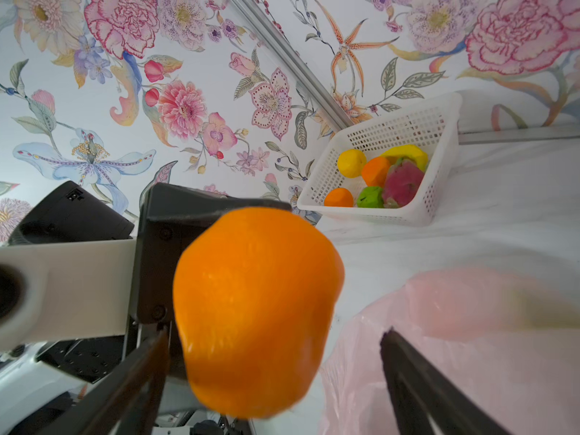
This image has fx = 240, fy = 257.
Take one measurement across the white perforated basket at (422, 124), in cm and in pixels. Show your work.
Real size: about 32.8 cm
Opposite edges: (326, 148), (454, 161)
Apparent size = sqrt((454 - 326)^2 + (161 - 148)^2) = 129 px
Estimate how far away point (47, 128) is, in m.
0.525
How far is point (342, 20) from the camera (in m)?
0.512
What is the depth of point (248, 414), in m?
0.080
